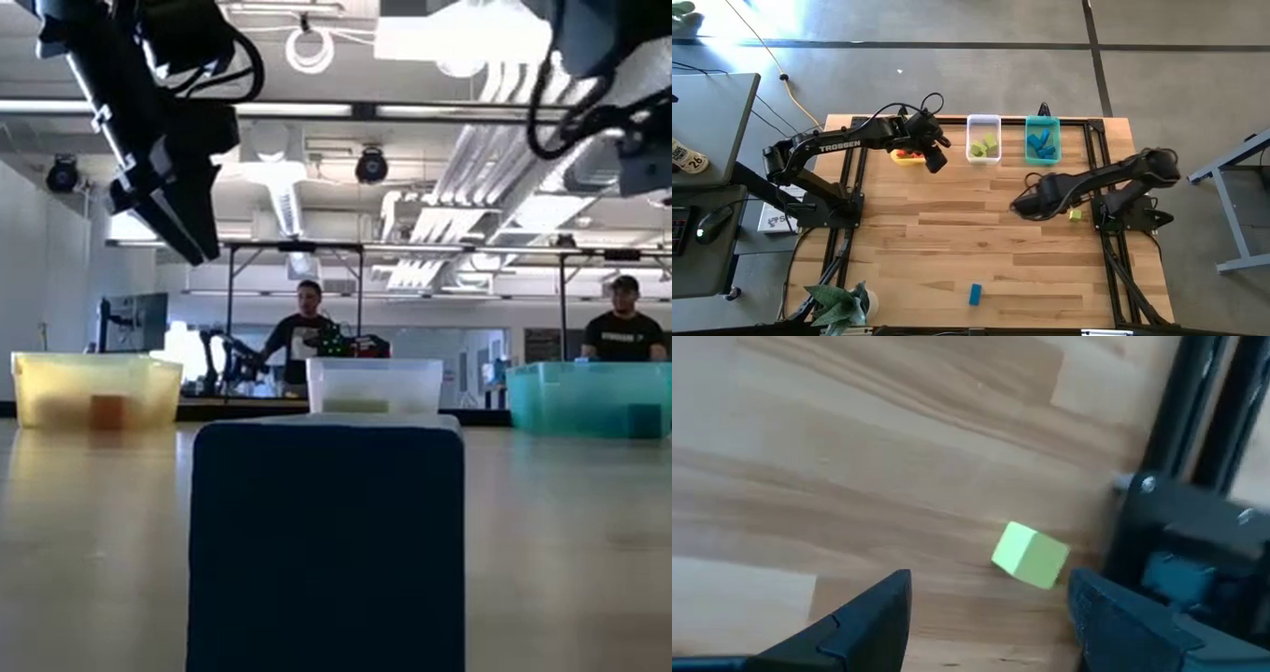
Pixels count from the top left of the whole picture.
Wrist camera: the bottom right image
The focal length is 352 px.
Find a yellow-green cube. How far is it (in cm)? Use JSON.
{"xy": [1031, 555], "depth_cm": 20.7}
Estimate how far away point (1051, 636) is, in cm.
26.8
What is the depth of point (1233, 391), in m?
0.28
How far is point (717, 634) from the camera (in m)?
0.18
